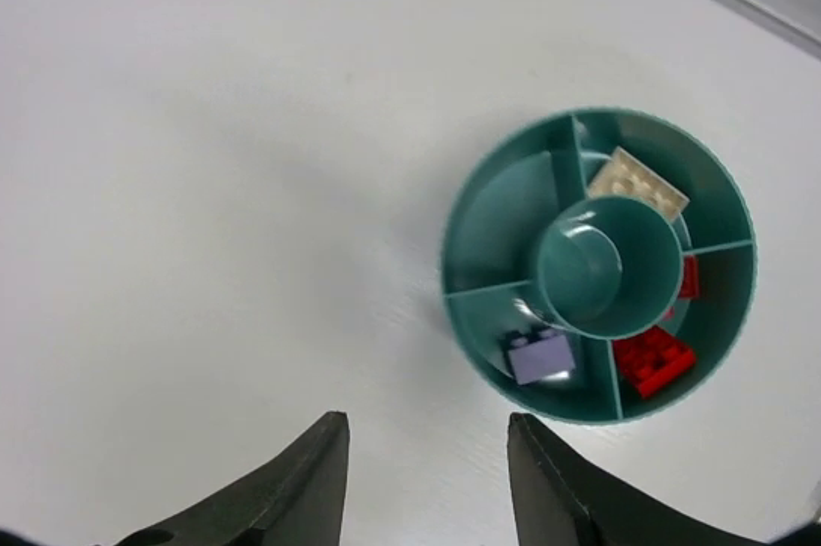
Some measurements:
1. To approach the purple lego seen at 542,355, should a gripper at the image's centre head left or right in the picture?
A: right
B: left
A
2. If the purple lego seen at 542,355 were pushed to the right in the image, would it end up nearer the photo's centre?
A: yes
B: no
B
